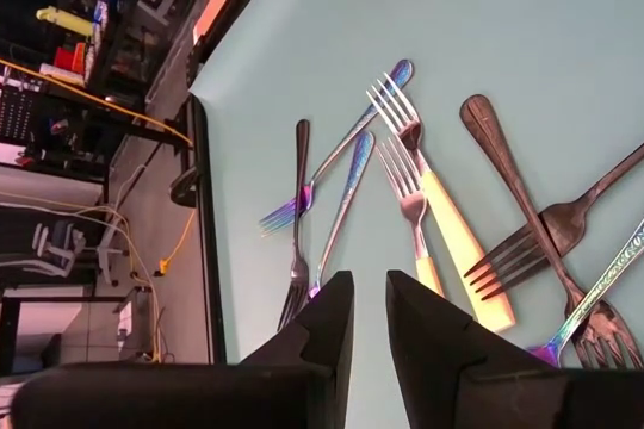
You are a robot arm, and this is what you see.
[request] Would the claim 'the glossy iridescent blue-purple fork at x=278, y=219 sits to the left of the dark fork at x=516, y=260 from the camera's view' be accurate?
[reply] yes
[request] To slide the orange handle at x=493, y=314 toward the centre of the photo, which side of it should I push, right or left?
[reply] right
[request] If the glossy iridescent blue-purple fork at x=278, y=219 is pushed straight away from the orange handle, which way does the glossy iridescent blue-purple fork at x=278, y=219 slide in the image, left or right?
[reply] left
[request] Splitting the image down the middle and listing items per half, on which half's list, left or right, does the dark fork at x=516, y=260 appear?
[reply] right
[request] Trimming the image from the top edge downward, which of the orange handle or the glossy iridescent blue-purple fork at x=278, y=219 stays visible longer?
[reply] the orange handle
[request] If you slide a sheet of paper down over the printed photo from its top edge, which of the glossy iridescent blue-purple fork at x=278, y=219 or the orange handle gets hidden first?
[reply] the glossy iridescent blue-purple fork
